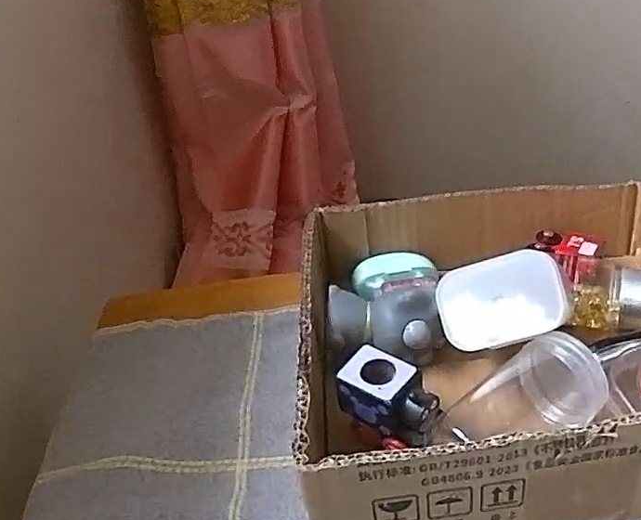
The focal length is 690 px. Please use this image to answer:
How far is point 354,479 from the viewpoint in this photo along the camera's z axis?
276mm

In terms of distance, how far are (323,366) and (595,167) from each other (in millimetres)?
1043

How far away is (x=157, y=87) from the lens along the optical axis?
95.0 centimetres

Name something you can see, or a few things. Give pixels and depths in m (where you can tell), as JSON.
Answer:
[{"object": "clear cup", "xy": [555, 379]}, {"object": "open cardboard box", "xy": [564, 495], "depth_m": 0.286}, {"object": "black-and-white cube", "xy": [373, 379], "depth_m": 0.345}, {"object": "white container", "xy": [503, 300], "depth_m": 0.343}, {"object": "pink curtain", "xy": [239, 77], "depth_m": 0.860}, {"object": "grey checked cloth", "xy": [192, 495], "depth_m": 0.364}]

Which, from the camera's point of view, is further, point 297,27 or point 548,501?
point 297,27

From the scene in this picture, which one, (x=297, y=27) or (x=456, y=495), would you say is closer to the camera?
(x=456, y=495)

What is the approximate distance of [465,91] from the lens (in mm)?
1197

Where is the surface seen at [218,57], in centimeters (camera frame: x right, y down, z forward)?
(-12.8, -25.7, 83.9)

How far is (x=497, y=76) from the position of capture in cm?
118.0

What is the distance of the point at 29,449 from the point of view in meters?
0.505

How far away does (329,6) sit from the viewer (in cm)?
113.2

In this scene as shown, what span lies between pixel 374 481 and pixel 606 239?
0.315 m

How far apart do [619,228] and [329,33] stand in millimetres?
784

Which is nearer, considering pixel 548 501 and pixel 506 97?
pixel 548 501

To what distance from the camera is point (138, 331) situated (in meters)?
0.508

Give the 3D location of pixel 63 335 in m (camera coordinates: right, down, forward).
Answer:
(-0.237, 0.063, 0.606)

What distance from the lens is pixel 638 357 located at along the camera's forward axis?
1.106ft

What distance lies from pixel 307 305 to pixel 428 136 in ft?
3.011
